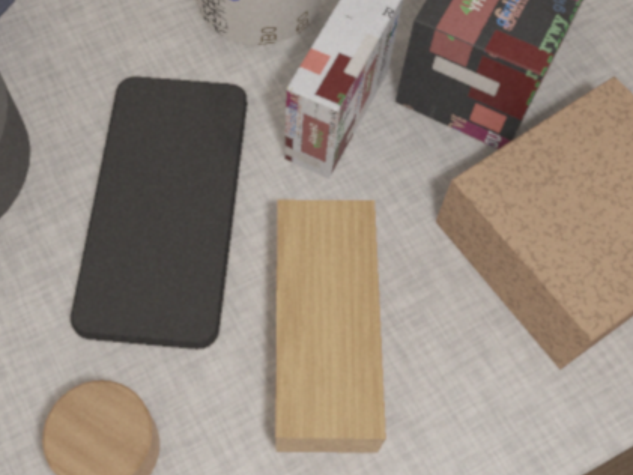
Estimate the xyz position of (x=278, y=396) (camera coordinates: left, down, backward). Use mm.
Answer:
(17, 72, -398)

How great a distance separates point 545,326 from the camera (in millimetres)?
432

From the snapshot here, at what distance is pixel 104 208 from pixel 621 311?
0.261m

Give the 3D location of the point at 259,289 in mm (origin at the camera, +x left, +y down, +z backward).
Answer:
(30, 27, -455)

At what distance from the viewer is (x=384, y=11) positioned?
44.3 centimetres

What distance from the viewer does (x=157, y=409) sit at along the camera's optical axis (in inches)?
16.81

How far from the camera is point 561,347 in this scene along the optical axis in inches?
16.90

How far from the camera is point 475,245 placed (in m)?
0.448

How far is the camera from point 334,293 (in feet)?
1.376

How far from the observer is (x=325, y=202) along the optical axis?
1.440 ft

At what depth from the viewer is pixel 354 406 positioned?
0.398 m

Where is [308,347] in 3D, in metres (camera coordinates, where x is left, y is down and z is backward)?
(0.004, 0.051, -0.408)

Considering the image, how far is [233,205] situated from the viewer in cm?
46.6
